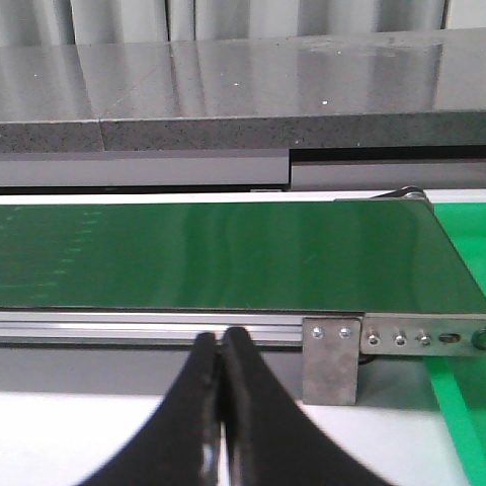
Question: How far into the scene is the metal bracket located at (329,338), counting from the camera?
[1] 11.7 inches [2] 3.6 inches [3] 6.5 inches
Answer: 1

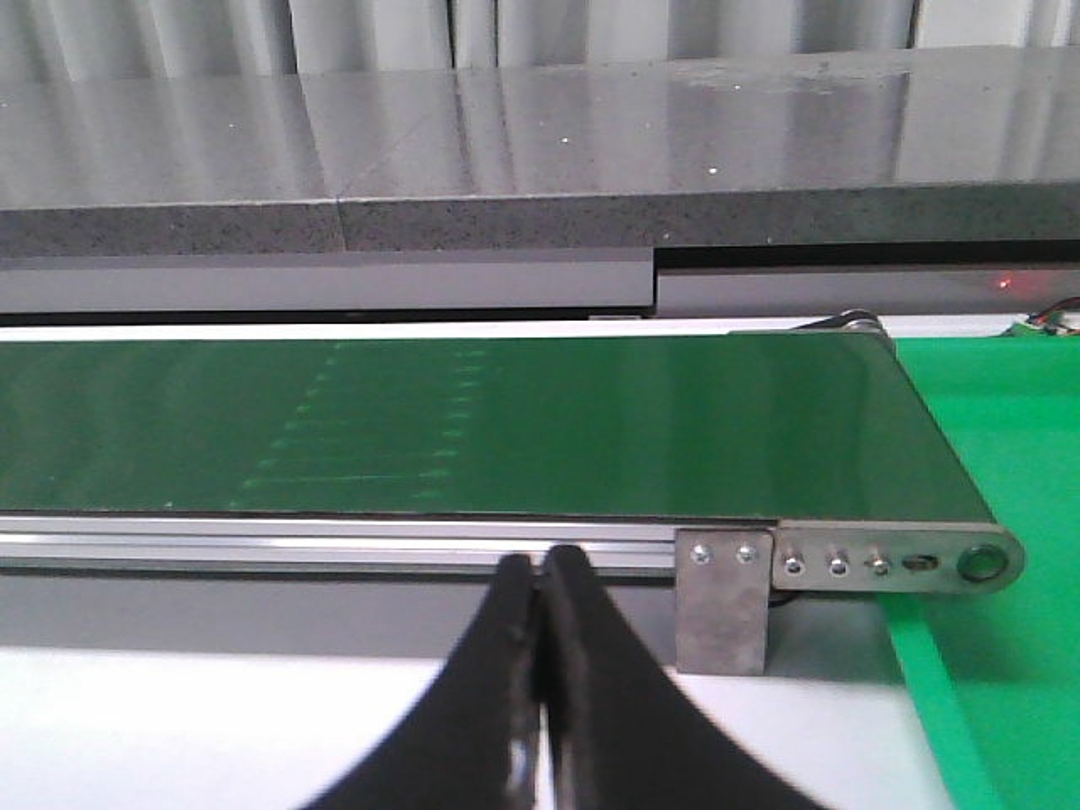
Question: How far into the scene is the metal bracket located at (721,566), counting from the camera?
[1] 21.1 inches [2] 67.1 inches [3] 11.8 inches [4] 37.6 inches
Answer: 3

